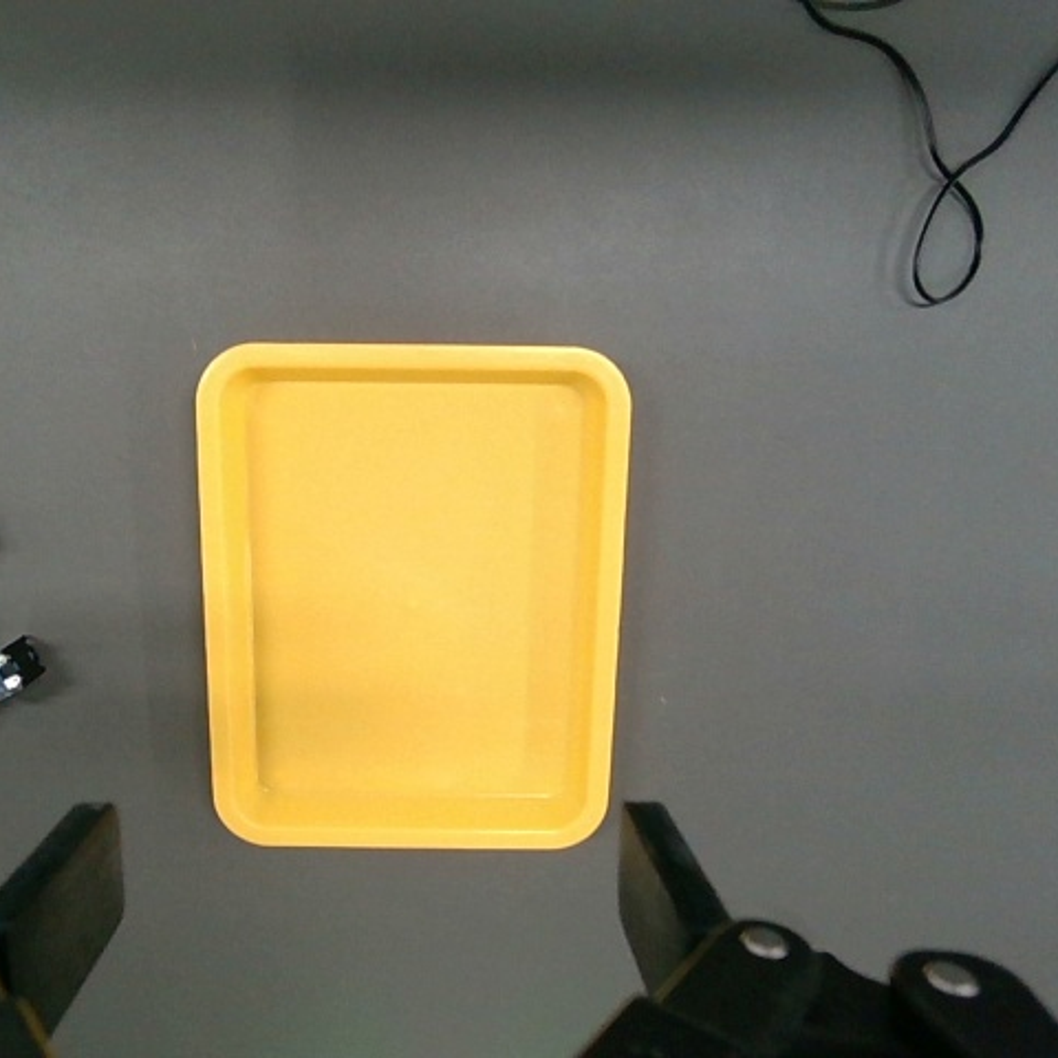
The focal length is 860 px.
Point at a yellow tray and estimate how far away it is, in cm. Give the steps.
Location: (408, 598)
Endpoints: (414, 344), (414, 847)
Size in the image = 847 - 344 = 503 px
True size: about 33.0 cm
Depth = focal length * true size / size in the image = 860 * 33.0 / 503 = 56.4 cm
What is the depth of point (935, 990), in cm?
9.3
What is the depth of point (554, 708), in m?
0.58
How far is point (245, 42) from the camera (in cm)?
50.6
